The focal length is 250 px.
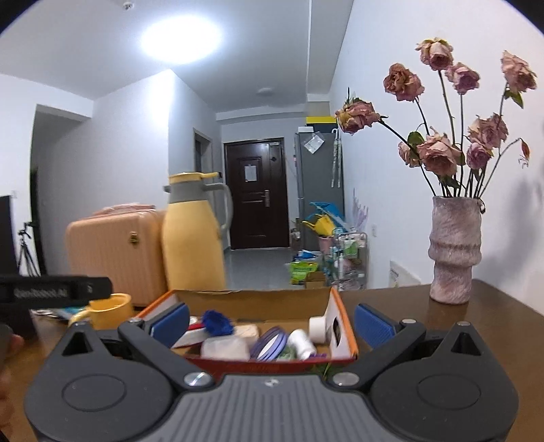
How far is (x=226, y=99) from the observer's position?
369.0 cm

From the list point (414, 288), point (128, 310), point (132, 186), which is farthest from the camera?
point (132, 186)

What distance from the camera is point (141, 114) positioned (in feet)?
8.21

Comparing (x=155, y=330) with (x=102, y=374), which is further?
(x=155, y=330)

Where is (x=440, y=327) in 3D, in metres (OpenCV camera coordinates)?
(0.317, 0.155, 0.386)

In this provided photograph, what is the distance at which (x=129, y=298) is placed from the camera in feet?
1.42

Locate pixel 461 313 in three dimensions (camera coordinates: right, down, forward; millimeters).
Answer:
(404, 145, 417)

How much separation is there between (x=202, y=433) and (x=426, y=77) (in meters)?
1.20

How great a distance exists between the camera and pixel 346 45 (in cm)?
176.0

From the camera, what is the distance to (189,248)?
517 mm

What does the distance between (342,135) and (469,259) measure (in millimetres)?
2611

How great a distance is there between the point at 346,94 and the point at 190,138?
2194 mm

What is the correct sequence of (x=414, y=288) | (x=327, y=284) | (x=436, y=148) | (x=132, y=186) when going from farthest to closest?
(x=132, y=186)
(x=327, y=284)
(x=414, y=288)
(x=436, y=148)

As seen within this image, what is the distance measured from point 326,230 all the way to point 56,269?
413.0 centimetres

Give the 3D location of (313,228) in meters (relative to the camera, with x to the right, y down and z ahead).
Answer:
(0.456, -0.185, 2.793)

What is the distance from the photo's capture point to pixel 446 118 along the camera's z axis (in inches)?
26.83

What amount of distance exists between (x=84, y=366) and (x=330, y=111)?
3.89 m

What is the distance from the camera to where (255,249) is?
4.91 metres

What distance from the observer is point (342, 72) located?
2.15 m

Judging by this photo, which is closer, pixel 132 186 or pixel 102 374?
pixel 102 374

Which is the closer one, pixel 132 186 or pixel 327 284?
pixel 327 284

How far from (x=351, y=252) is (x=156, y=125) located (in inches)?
99.92

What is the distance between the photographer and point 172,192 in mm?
524
